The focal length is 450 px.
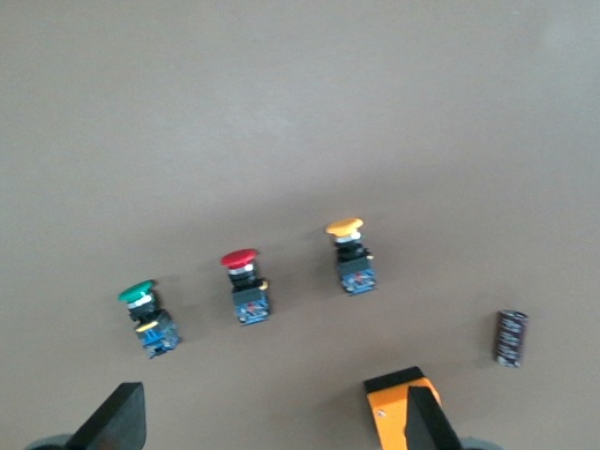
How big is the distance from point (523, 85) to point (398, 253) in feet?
0.752

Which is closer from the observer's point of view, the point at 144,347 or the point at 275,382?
the point at 144,347

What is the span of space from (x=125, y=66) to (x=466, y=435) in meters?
0.590

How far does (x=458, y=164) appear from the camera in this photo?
49.7 cm

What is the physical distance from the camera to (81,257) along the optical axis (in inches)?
19.43

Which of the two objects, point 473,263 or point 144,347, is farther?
point 473,263

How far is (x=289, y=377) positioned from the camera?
0.529 meters

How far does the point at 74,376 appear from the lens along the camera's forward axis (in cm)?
51.6

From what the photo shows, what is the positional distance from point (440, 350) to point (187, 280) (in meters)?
0.311

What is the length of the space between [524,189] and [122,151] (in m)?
0.447

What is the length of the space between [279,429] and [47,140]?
0.421 meters

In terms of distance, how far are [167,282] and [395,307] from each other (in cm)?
26.3

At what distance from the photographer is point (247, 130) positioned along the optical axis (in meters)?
0.480

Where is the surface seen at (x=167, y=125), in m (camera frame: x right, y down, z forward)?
(-0.139, -0.105, 0.474)

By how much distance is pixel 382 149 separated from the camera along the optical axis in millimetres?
490

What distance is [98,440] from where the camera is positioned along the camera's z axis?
0.116 m

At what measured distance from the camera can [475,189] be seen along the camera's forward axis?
1.649 ft

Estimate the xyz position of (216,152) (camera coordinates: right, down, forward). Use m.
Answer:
(-0.089, -0.077, 0.482)

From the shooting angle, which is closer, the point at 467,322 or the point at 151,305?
the point at 151,305

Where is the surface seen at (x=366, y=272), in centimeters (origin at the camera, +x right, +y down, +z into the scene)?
(7.3, 5.2, 48.6)

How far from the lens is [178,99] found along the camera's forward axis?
47.1 centimetres
